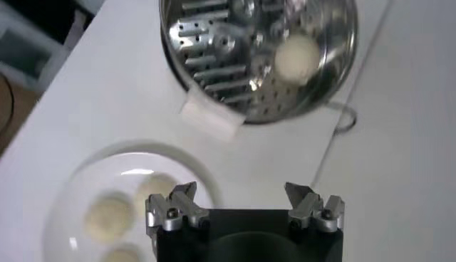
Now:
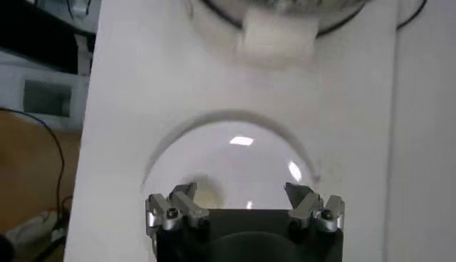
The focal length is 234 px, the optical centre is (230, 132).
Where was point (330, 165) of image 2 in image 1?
hidden
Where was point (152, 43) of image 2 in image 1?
[130, 60]
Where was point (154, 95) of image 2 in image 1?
[113, 105]
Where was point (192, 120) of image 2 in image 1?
[139, 138]
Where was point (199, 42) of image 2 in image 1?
[171, 74]
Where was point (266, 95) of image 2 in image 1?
[212, 139]
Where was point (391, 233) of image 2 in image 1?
out of view
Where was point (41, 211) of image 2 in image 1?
out of view
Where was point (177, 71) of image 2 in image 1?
[142, 92]
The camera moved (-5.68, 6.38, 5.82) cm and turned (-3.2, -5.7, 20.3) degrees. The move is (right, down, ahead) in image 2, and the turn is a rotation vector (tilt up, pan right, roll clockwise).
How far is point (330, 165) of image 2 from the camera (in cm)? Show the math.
Same point in image 1: hidden, so can't triangulate
Depth by eye ≈ 45.5 cm
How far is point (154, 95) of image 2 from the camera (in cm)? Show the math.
Same point in image 1: (113, 105)
Lens distortion: small
Without the rotation = (113, 105) rotated by (3.2, 5.7, -20.3) degrees = (136, 130)
Shift in y = 130 - 95 = 35 px
Pixels from centre = 130 - 132 = -2 px
Depth = (focal length · move down - pixels from centre · move ahead) / shift = (234 · 6.38 - (-2) · 5.82) / 35 = (1492.92 - (-11.64)) / 35 = 1504.56 / 35 = 43.0 cm
